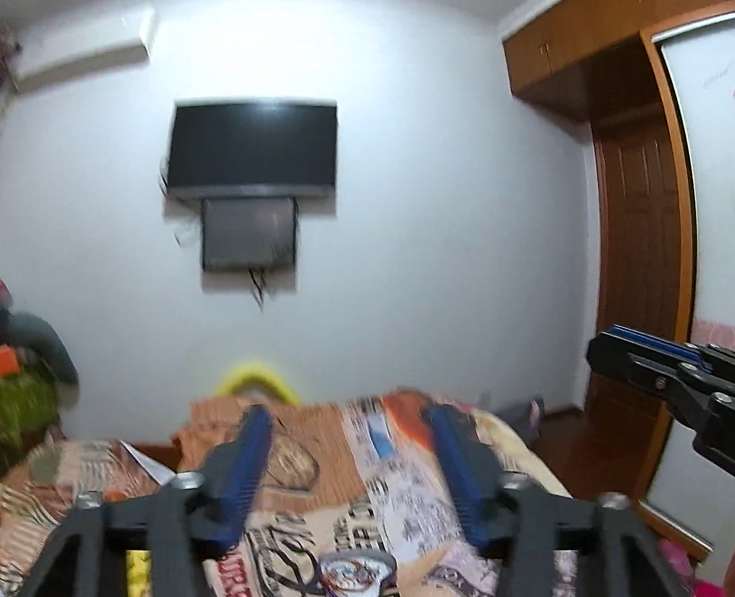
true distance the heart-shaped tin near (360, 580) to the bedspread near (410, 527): 0.14m
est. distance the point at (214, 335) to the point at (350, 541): 1.21m
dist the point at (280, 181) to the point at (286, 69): 0.61m
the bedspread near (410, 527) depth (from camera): 0.45m
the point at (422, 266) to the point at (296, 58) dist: 1.21m
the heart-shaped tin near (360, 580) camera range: 0.33m
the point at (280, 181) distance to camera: 1.39m
